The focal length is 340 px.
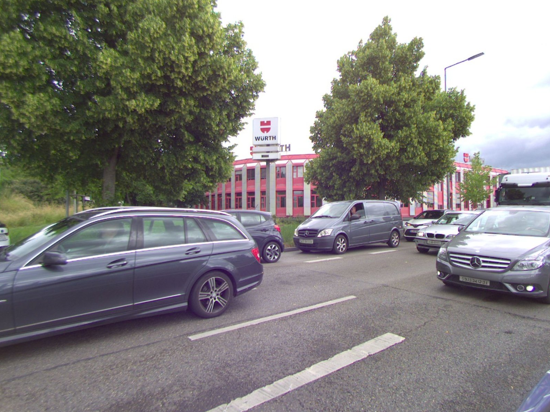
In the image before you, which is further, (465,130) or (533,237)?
(465,130)

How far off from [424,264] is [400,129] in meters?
9.61

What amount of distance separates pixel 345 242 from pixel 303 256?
1817 millimetres

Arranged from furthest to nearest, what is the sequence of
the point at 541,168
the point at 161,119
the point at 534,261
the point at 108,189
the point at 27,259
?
the point at 541,168, the point at 108,189, the point at 161,119, the point at 534,261, the point at 27,259

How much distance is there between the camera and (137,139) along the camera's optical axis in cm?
1132

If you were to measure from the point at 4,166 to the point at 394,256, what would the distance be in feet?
40.5

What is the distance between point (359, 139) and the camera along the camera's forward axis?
16.6 m

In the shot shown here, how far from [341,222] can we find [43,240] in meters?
8.70

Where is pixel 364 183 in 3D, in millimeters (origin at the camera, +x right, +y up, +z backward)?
(5221, 1290, -19730)

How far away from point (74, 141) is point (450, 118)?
16.9 m

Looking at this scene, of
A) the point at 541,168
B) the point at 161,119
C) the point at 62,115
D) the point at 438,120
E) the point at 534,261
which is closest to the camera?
the point at 534,261

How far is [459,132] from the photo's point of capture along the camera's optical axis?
62.5 feet

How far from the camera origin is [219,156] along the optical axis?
12.9 m

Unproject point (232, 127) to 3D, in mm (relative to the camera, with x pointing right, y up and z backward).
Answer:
(-1521, 2702, -12314)

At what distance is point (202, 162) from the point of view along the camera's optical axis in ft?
39.5

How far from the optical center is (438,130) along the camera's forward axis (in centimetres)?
1652

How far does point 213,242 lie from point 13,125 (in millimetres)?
9613

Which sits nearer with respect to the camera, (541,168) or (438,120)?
(438,120)

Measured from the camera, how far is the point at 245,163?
1723 inches

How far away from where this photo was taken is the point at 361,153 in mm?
16660

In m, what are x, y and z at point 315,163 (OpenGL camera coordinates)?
(2.29, 2.33, -19.29)

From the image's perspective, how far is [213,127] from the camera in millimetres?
11085
